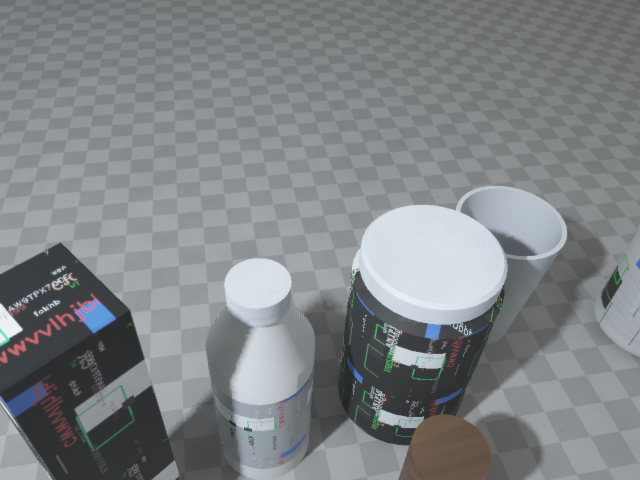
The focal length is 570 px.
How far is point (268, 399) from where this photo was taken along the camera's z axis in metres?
0.277

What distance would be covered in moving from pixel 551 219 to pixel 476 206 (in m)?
0.049

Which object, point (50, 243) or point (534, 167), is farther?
point (534, 167)

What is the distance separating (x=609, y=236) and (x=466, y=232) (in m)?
0.274

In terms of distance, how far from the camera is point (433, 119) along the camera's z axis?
63.4cm

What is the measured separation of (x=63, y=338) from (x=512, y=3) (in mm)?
890

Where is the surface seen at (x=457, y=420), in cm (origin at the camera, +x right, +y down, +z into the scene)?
(6.9, 9.0, 28.6)

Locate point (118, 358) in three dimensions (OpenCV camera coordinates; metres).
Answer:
(-0.070, 0.041, 0.199)

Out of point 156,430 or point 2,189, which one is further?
point 2,189

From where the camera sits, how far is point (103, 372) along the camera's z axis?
19.7cm

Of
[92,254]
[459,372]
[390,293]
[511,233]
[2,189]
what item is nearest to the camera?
[390,293]

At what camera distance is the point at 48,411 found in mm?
186

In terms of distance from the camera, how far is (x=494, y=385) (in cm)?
39.3

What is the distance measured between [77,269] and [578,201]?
0.477 meters

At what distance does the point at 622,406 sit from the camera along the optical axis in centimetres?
38.6

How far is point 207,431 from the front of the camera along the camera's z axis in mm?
360

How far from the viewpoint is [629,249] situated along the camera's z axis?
0.394 m
